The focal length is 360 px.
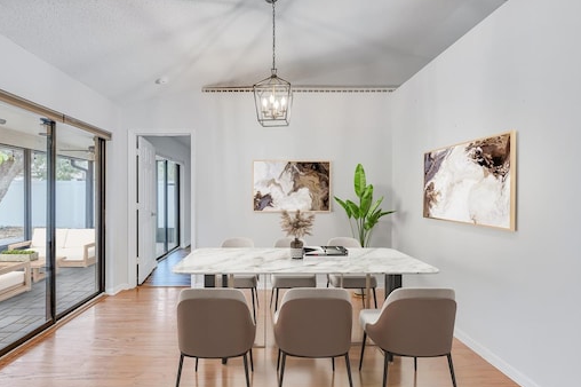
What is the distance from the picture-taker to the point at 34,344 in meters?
2.99

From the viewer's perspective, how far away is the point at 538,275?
2.38 m

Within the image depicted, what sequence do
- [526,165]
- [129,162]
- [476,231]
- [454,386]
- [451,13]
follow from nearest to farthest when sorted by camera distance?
[454,386], [526,165], [476,231], [451,13], [129,162]

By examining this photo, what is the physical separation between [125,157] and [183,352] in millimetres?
3507

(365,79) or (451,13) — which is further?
(365,79)

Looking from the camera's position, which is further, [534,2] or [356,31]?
[356,31]

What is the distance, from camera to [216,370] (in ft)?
8.68

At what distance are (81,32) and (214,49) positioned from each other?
53.1 inches

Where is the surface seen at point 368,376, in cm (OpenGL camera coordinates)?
(56, -132, -261)

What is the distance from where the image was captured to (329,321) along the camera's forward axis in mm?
2004

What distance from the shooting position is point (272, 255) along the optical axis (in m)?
3.05

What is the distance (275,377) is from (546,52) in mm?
2813

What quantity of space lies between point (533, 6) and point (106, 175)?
182 inches

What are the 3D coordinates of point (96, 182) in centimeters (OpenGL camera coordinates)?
(-248, 14, -442)

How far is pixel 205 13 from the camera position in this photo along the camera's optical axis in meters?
3.14

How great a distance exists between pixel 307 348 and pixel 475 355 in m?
1.75

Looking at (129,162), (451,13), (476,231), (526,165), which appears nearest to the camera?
(526,165)

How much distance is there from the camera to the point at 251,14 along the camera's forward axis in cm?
333

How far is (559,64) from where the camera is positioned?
2236 millimetres

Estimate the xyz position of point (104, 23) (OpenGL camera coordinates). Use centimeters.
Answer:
(-155, 141, -290)

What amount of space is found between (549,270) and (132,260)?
182 inches

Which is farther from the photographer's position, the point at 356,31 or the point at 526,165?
the point at 356,31

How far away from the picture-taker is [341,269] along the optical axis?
2.53 metres
